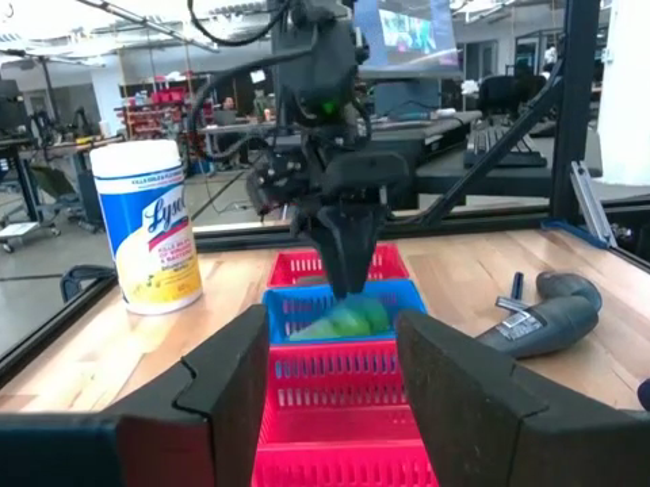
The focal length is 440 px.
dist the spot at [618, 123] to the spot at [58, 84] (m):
4.584
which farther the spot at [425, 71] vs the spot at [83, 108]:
spot at [83, 108]
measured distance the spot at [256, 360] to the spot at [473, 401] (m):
0.040
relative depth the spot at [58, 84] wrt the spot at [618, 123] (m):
3.170
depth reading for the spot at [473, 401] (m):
0.072
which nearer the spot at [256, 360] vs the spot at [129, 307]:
spot at [256, 360]
